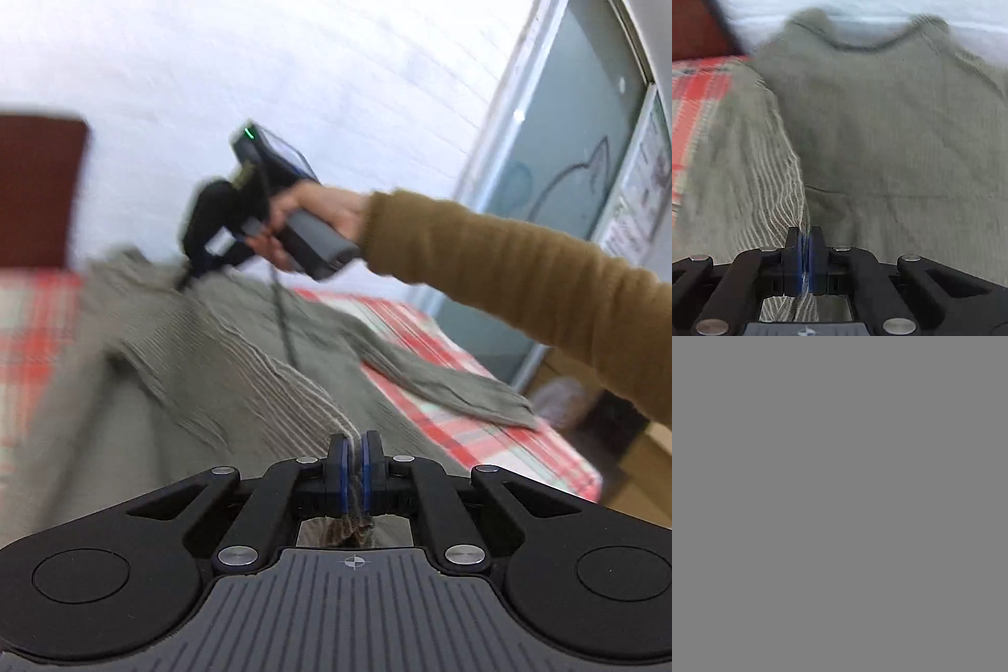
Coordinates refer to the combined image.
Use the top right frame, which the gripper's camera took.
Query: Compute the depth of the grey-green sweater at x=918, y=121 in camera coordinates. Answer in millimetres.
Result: Its depth is about 216 mm.
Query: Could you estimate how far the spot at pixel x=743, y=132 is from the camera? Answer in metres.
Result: I'd estimate 0.233 m.
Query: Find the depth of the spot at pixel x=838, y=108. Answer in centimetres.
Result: 22.8 cm.
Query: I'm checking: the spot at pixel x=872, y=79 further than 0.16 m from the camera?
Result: Yes
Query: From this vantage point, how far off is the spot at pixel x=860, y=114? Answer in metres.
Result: I'd say 0.224 m.
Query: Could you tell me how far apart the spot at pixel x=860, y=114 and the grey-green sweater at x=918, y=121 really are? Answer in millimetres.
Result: That's roughly 41 mm.
